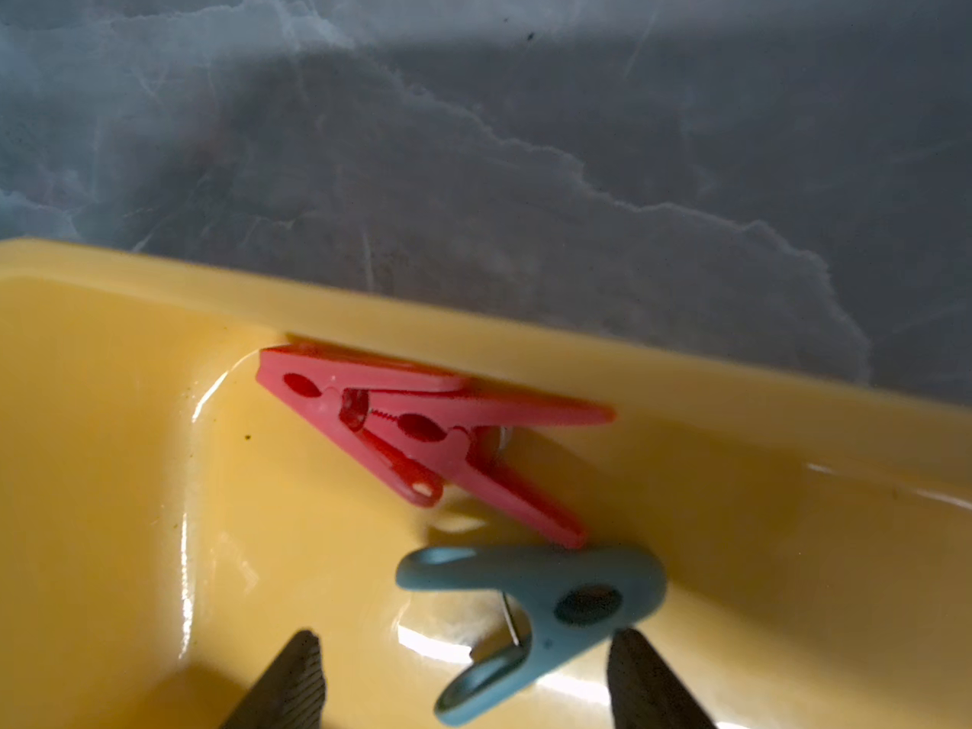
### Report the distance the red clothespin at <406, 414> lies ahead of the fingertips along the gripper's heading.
1.4 in.

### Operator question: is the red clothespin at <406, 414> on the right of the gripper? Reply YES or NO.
NO.

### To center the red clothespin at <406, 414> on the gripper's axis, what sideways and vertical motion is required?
Left 0.4 in, then up 1.1 in.

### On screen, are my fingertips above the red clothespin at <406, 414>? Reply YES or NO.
NO.

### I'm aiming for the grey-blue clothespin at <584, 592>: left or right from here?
Right.

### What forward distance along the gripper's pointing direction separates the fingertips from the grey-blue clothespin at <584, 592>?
0.5 in.

